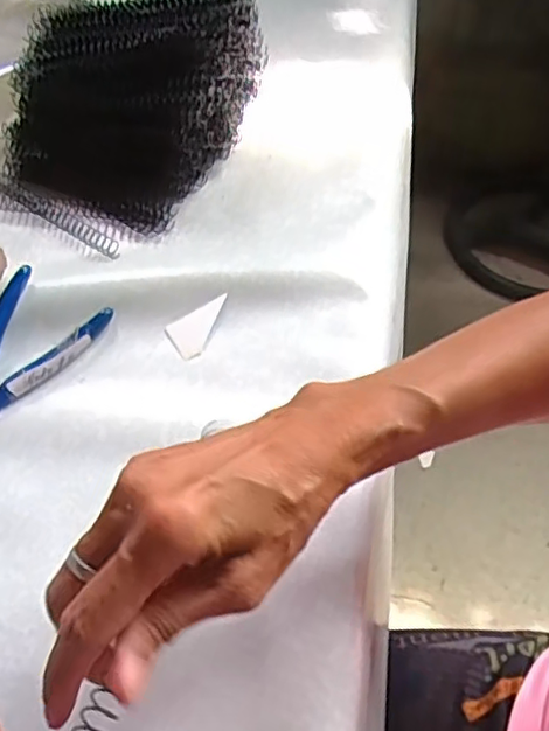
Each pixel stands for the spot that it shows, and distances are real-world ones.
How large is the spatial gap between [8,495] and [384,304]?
0.257 m

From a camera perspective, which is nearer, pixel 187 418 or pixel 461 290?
pixel 187 418

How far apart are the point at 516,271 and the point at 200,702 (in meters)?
1.495

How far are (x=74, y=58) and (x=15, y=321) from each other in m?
0.210

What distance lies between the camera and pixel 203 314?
446 mm

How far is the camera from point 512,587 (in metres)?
1.213

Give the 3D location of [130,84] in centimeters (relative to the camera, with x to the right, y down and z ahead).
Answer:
(-10.5, -20.4, 49.2)

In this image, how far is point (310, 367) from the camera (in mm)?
427

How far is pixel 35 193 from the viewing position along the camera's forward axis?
1.749 ft

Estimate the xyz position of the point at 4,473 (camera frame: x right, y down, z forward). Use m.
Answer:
(-0.151, 0.060, 0.389)

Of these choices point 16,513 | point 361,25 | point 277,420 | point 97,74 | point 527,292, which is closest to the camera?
point 277,420

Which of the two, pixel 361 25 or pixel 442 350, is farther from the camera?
pixel 361 25

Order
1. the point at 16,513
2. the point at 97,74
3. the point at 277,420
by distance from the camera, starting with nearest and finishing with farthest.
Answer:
the point at 277,420, the point at 16,513, the point at 97,74

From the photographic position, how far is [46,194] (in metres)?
0.534

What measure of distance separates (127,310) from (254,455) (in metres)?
0.218

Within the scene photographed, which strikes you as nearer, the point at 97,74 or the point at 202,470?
the point at 202,470

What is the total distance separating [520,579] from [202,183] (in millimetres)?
969

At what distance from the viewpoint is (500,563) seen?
1.240m

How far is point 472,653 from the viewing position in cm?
46.6

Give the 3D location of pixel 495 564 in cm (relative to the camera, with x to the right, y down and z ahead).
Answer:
(37.5, 33.6, 123.7)

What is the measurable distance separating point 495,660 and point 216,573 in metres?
0.284

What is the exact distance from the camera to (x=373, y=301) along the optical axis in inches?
17.97

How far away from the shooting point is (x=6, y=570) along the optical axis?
356 millimetres
